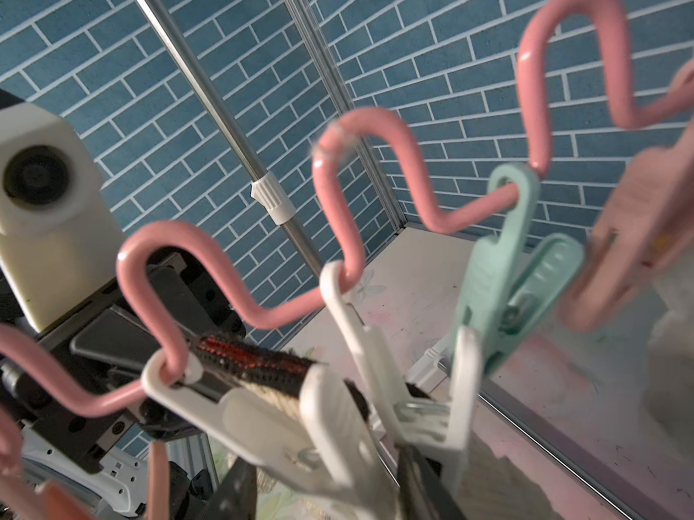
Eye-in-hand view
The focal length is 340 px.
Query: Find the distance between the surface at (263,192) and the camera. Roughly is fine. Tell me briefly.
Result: Around 353 millimetres.
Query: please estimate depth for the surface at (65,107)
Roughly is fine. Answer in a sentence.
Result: It's 567 millimetres away.
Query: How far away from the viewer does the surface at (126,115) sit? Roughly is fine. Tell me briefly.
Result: Maybe 618 millimetres.
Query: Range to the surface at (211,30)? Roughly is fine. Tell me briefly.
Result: Maybe 669 millimetres.
